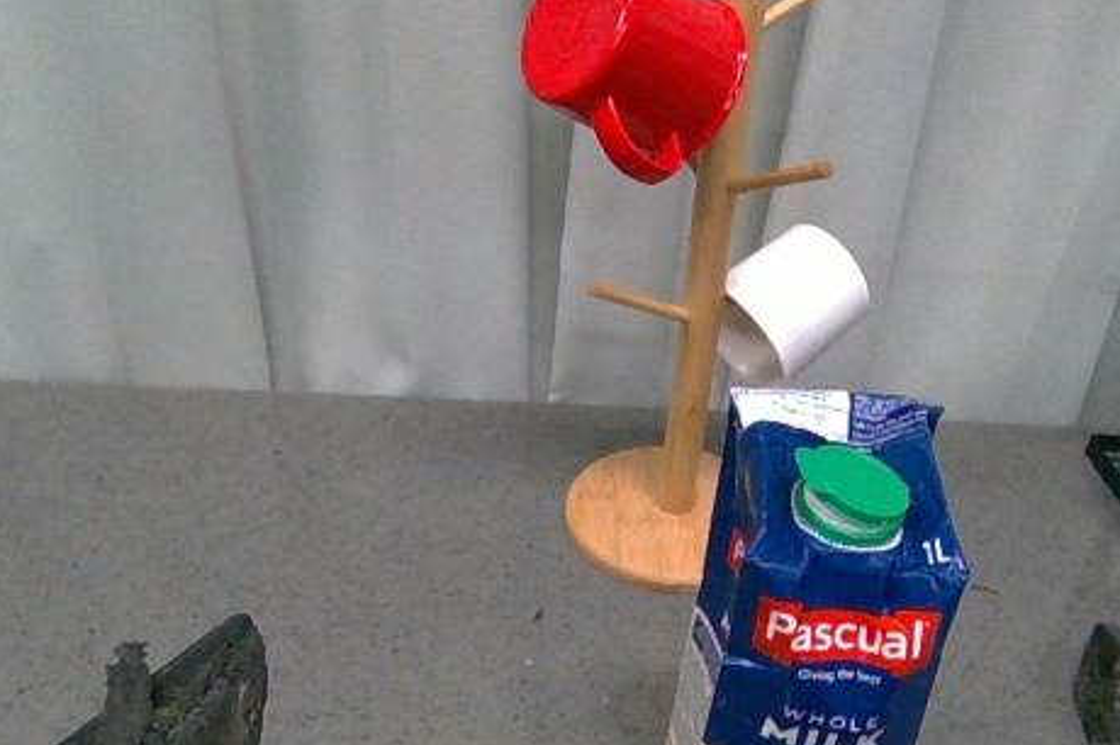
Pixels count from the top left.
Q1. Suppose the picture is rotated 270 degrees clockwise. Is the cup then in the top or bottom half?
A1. top

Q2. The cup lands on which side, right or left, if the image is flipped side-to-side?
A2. left

